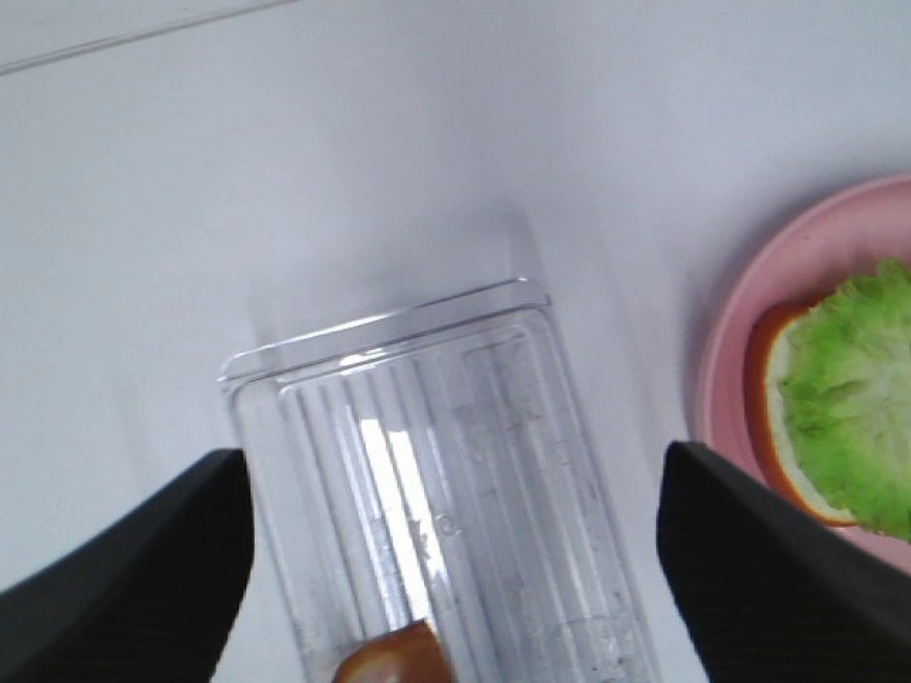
the plate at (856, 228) L/R of the fingertips:
right
the lettuce L/R of the fingertips:
right
fingertip plane to the lettuce:
159 millimeters
the plate forward offset from the fingertips along the gripper's pointing direction:
199 millimeters
